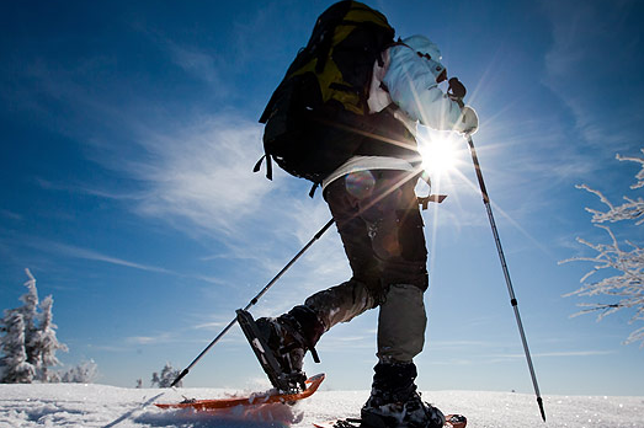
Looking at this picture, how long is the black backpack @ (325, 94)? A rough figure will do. approx. 2 ft
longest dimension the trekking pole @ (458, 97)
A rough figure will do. approx. 4 ft
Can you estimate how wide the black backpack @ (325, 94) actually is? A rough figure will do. approx. 1 ft
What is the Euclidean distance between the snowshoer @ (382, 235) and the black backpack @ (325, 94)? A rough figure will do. approx. 2 ft
